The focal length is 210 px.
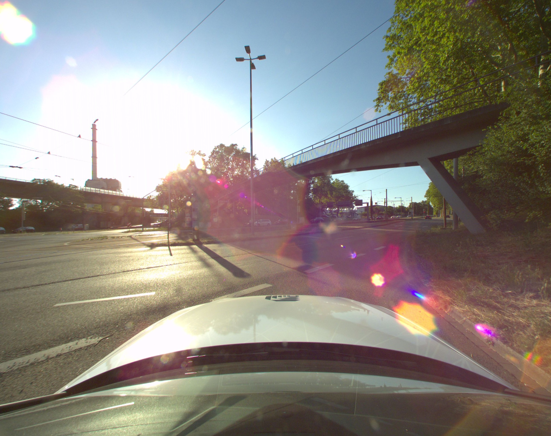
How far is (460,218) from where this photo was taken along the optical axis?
986cm

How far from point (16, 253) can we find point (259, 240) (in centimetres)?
1153

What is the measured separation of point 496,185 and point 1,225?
291ft

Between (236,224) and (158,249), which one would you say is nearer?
(158,249)

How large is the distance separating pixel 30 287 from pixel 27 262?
14.0ft

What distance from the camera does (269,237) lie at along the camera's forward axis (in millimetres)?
15710

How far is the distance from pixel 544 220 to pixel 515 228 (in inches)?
108

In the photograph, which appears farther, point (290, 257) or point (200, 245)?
point (200, 245)

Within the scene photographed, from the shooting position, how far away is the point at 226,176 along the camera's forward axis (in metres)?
54.2

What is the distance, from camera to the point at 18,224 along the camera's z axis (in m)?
55.9

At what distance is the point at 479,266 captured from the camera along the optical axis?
196 inches

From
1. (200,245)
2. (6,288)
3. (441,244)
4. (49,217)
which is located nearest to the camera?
(6,288)

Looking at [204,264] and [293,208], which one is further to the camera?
[293,208]

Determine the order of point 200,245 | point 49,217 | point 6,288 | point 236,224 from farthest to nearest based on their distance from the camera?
point 49,217 > point 236,224 > point 200,245 > point 6,288

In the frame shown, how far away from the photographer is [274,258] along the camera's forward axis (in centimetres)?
781

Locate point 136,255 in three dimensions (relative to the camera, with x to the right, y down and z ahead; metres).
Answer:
(-6.02, 1.61, 8.67)

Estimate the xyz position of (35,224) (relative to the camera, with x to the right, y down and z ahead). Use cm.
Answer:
(-7348, 234, 6208)

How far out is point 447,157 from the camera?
11098 mm

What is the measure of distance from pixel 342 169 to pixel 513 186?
10.8m

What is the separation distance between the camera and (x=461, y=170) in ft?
28.2

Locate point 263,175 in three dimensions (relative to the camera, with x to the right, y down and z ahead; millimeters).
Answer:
(-1887, -4705, 23872)

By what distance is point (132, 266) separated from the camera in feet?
22.1

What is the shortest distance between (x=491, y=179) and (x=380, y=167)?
24.8 feet
